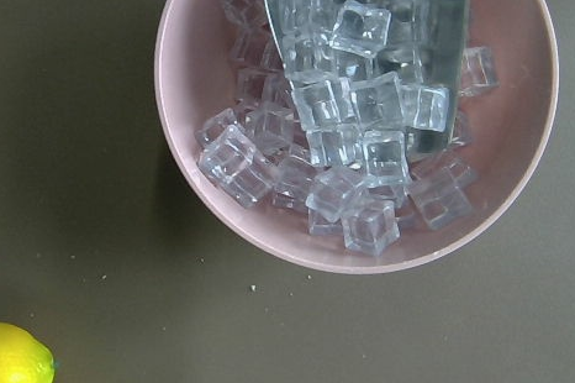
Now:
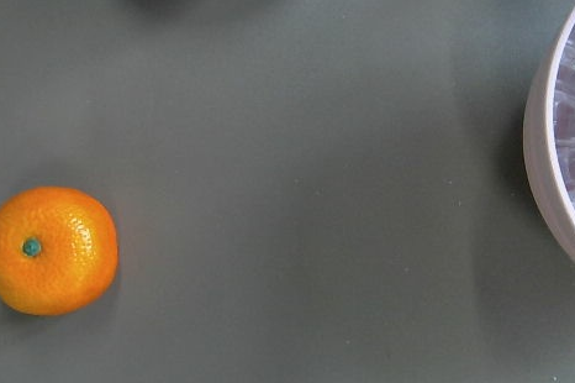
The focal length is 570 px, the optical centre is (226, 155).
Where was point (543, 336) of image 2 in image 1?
[202, 226]
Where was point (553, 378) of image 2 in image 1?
[201, 260]
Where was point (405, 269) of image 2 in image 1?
[104, 150]
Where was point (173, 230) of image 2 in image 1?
out of view
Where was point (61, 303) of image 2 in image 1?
out of view
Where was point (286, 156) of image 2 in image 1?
[26, 33]
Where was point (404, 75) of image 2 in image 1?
out of view
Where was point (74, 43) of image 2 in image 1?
out of view
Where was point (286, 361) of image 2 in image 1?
out of view
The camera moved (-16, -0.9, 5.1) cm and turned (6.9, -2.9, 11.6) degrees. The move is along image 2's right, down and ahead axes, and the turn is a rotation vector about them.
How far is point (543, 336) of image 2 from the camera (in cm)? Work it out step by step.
In image 1: (202, 226)
Lens distortion: small
Without the rotation = (202, 226) rotated by (-6.9, 2.9, -11.6) degrees = (253, 297)
Disparity in x = 253 - 543 = -290 px
Pixels from centre = 253 - 226 = 27 px
Depth = (focal length · move right - pixels from centre · move ahead) / disparity = (570 · (-16) - 27 · 5.1) / (-290) = (-9120 - 137.7) / (-290) = -9257.7 / (-290) = 31.9 cm
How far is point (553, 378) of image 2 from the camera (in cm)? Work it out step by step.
In image 1: (201, 260)
Lens distortion: small
Without the rotation = (201, 260) rotated by (-6.9, 2.9, -11.6) degrees = (259, 333)
Disparity in x = 259 - 553 = -294 px
Pixels from centre = 259 - 226 = 33 px
Depth = (focal length · move right - pixels from centre · move ahead) / disparity = (570 · (-16) - 33 · 5.1) / (-294) = (-9120 - 168.3) / (-294) = -9288.3 / (-294) = 31.6 cm
